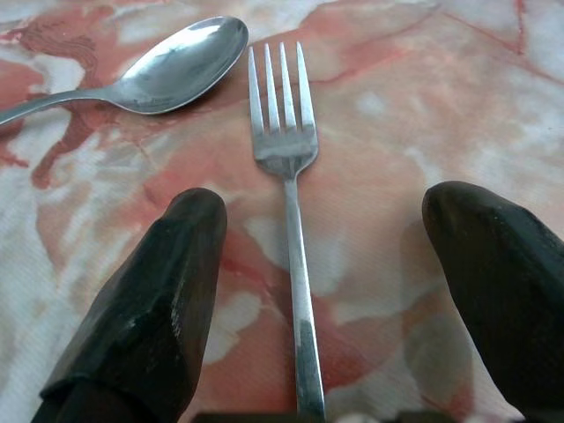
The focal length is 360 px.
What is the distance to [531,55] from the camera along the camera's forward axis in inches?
5.81

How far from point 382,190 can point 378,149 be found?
0.71 inches

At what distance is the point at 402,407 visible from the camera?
0.283 ft

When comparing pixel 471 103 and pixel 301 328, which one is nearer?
pixel 301 328

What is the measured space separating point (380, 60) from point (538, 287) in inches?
4.85

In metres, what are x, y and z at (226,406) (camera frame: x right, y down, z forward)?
(-0.014, 0.051, 0.090)

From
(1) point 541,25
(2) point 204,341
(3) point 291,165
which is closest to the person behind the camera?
(2) point 204,341

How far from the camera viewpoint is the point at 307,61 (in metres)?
0.157

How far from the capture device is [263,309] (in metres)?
0.102

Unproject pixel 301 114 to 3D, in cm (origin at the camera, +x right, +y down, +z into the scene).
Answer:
(0.8, -3.6, 13.7)

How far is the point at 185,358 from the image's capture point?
0.064 metres

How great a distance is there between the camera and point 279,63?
0.516ft

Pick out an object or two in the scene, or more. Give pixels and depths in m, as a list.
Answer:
- silver fork (291, 203): 0.117 m

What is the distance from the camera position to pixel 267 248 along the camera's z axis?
0.366 feet

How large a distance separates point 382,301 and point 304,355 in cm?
2.7

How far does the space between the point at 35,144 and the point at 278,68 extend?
0.353 feet

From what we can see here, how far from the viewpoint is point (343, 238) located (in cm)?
11.1

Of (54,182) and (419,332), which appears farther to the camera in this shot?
(54,182)
